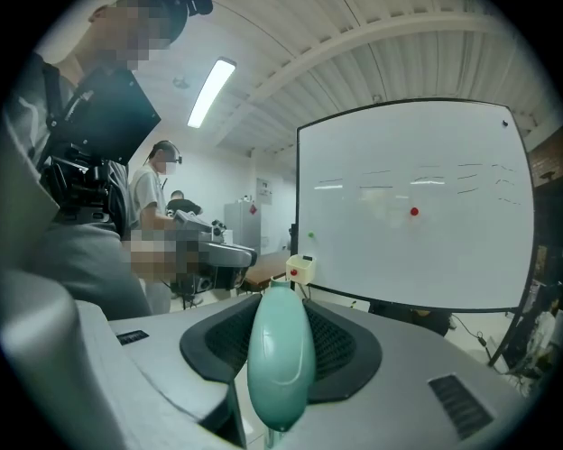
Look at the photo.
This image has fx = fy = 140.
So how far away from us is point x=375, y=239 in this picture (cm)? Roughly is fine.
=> 54 cm
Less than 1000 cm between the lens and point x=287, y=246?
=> Yes
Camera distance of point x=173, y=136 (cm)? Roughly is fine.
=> 217 cm
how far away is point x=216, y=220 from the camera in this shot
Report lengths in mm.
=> 2212 mm
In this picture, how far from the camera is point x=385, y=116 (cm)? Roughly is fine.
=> 48 cm
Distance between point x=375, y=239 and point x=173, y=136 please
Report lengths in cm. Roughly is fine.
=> 376 cm
